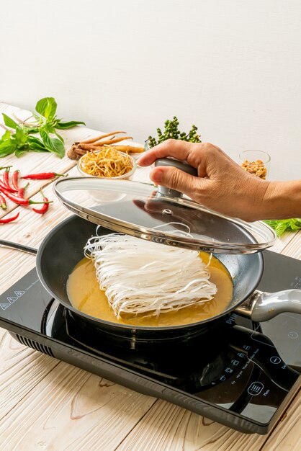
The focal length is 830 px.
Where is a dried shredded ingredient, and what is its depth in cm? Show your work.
Pixel: (106, 163)
Edges: (80, 163), (132, 163)
Size in pixels = 132 - 80 = 52 px
Real size ≈ 8.9 cm
Depth = focal length × real size / size in pixels = 830 × 8.9 / 52 = 142.1 cm
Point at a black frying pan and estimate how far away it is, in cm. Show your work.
Pixel: (71, 253)
Edges: (37, 264), (250, 294)
Size in pixels = √((250 - 37)² + (294 - 264)²) = 215 px
Real size ≈ 28.1 cm
Depth = focal length × real size / size in pixels = 830 × 28.1 / 215 = 108.5 cm
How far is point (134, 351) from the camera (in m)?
1.000
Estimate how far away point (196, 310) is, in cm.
104.0
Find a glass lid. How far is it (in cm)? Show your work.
Pixel: (160, 216)
Edges: (54, 188), (270, 244)
Size in pixels = √((270 - 54)² + (244 - 188)²) = 223 px
Real size ≈ 26.5 cm
Depth = focal length × real size / size in pixels = 830 × 26.5 / 223 = 98.6 cm
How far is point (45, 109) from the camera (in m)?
1.657
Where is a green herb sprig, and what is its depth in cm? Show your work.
Pixel: (173, 133)
Edges: (148, 136), (196, 132)
Size in pixels = √((196 - 148)² + (136 - 132)²) = 48 px
Real size ≈ 8.3 cm
Depth = focal length × real size / size in pixels = 830 × 8.3 / 48 = 143.5 cm
